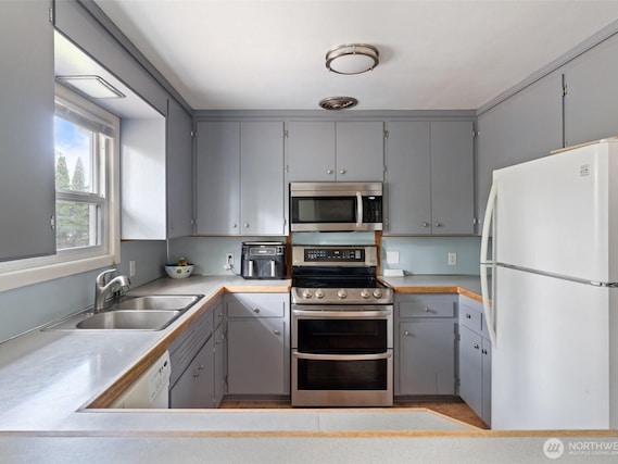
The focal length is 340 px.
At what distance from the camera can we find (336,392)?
2460mm

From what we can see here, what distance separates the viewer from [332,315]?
96.6 inches

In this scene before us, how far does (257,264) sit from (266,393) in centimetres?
100

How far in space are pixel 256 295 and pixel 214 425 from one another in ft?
5.69

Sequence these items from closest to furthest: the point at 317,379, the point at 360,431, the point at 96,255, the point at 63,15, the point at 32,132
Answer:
the point at 360,431
the point at 32,132
the point at 63,15
the point at 96,255
the point at 317,379

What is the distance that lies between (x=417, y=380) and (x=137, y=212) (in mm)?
2375

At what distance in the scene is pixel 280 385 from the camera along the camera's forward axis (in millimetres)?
2527

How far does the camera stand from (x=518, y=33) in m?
1.69

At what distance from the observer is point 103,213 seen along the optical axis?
2149 mm

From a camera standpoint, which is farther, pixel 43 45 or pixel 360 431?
pixel 43 45

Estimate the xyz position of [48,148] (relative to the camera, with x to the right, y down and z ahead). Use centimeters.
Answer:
(-85, -27, 106)

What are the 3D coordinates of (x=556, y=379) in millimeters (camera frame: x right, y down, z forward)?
(961, 575, 1350)

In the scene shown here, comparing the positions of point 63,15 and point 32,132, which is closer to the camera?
point 32,132

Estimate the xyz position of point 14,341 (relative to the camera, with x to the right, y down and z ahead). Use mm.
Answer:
(-1168, 435, 1286)

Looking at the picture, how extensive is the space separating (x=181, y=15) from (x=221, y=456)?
1674mm

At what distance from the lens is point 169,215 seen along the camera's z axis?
7.53 ft

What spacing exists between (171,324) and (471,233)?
2.48 meters

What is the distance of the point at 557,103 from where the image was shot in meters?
1.99

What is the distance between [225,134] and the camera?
2807mm

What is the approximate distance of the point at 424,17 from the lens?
60.3 inches

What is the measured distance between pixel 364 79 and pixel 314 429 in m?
2.06

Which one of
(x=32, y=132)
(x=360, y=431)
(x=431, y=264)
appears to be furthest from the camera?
(x=431, y=264)

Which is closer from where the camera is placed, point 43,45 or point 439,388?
point 43,45
